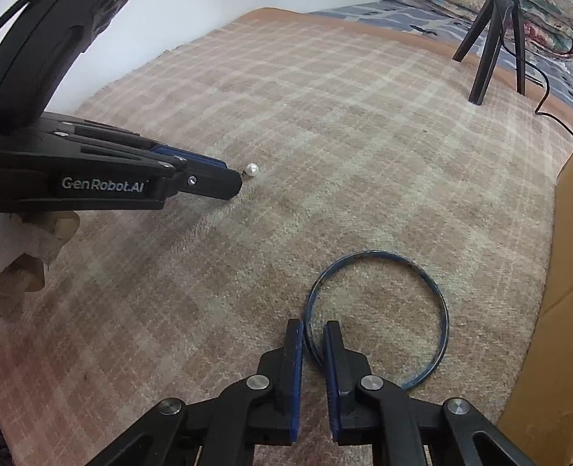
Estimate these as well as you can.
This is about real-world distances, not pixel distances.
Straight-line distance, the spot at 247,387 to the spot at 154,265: 0.11 m.
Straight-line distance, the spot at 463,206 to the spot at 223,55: 0.37 m.
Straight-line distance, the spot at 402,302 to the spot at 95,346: 0.17 m.
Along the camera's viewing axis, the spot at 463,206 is 0.15 m out.
